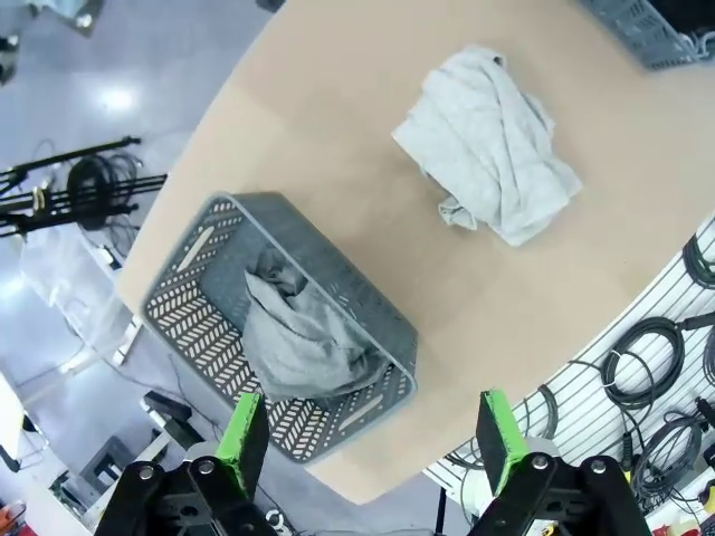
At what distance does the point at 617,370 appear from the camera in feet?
2.02

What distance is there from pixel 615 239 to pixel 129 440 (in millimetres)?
2722

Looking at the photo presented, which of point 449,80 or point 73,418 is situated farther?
point 73,418

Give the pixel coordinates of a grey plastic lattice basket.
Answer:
(213, 260)

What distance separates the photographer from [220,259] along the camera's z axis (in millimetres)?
560

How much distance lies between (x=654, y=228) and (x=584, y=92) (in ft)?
0.63

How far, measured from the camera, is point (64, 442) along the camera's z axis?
248.8 cm

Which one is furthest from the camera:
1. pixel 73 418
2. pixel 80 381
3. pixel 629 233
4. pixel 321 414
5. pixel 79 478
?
pixel 73 418

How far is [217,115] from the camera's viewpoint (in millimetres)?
506

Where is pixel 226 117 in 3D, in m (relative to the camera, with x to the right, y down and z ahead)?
(-0.176, -0.201, 0.504)

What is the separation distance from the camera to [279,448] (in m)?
0.48

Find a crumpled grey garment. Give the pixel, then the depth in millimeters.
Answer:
(296, 341), 473 millimeters

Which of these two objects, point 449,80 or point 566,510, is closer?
point 566,510

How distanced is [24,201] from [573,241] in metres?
1.33

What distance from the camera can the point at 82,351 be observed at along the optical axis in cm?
200.0

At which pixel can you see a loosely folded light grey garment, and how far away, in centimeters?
(491, 146), 38.4 centimeters

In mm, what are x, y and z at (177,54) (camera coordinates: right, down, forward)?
(-724, -856, 1367)

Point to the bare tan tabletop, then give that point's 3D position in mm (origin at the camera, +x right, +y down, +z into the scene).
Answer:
(336, 124), at (-24, -173, 474)

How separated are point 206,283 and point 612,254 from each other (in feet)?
1.85

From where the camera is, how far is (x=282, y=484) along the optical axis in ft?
6.20

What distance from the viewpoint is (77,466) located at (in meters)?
2.55
